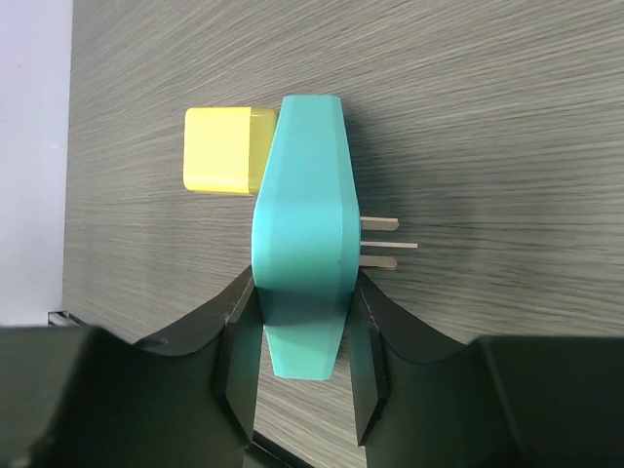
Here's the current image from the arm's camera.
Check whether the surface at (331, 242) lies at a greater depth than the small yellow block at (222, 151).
no

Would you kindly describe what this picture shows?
Two dark gripper fingers are closed around a teal block above a grey-brown, streaked surface, with a yellow block and some thin, pale strips beside it.

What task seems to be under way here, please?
Gripping a teal block

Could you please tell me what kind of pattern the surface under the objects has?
Fine, streaky wood-like grain

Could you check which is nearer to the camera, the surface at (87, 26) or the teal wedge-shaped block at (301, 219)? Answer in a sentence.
The teal wedge-shaped block at (301, 219) is closer to the camera.

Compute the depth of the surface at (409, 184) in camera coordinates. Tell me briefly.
Approximately 18.9 cm.

